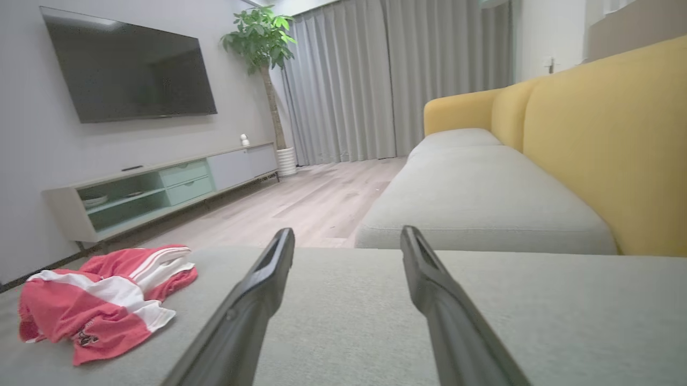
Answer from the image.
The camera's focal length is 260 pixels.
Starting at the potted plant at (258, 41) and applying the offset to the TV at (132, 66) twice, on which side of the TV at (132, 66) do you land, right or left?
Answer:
left
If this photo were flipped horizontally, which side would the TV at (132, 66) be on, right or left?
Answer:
right
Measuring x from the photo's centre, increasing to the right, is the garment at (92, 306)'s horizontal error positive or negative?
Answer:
negative
